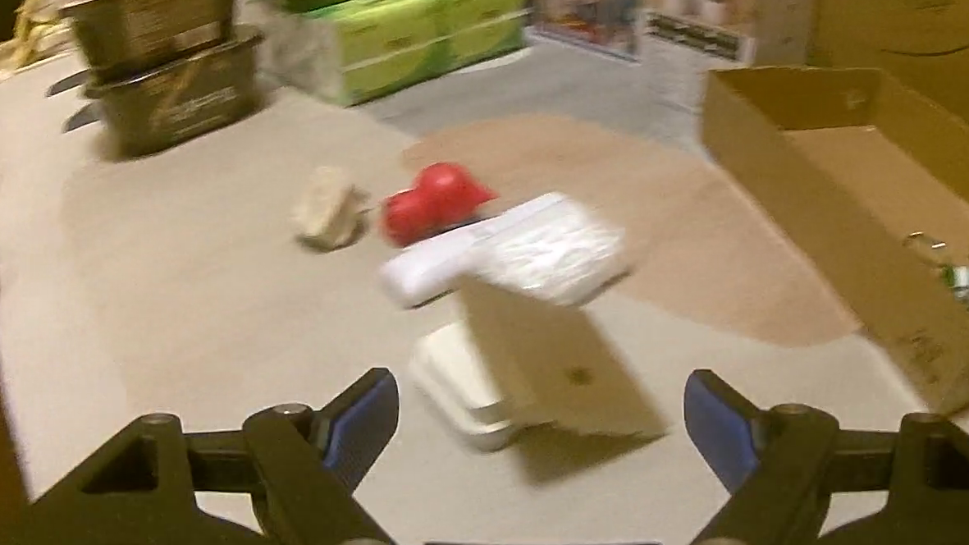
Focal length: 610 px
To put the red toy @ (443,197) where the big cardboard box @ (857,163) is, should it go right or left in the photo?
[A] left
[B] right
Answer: [B] right
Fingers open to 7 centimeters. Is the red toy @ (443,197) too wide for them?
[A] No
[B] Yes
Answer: [A] No
